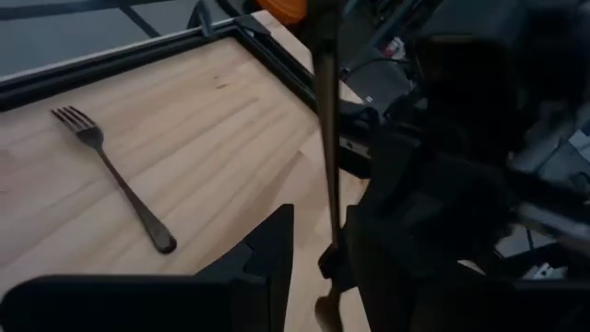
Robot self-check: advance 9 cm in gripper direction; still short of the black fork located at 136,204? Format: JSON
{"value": true}
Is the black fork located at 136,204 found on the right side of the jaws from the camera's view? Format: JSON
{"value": false}
